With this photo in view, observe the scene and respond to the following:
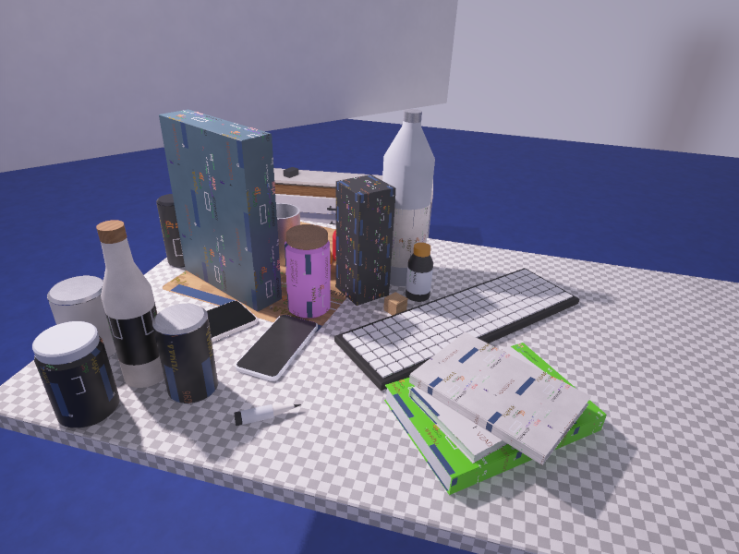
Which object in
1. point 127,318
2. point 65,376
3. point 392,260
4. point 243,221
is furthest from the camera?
point 392,260

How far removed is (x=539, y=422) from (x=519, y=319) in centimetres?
27.6

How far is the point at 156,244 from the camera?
107.08 inches

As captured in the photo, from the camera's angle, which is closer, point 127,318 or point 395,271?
point 127,318

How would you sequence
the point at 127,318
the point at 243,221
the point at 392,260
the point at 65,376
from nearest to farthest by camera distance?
1. the point at 65,376
2. the point at 127,318
3. the point at 243,221
4. the point at 392,260

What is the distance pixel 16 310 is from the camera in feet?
7.06

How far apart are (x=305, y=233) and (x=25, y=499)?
1.25 m

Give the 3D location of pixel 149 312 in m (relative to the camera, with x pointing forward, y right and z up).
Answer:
(0.652, -0.285, -0.046)

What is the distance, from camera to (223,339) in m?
0.79

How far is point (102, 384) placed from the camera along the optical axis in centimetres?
61.8

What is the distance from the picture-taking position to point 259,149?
737 millimetres

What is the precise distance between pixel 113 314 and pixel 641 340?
79.5cm

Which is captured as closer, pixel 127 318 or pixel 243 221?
pixel 127 318

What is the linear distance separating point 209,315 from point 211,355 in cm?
18.4

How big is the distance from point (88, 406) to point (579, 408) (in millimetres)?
596

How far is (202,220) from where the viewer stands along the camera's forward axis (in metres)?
0.86

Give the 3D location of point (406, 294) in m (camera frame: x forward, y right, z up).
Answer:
(0.910, 0.068, -0.031)

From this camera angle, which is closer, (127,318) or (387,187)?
(127,318)

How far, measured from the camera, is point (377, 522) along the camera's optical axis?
0.55 meters

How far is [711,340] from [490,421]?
1.632 feet

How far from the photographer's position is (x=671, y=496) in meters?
0.57

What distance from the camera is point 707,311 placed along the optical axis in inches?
35.78

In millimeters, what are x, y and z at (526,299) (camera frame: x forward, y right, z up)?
(890, 277, -40)
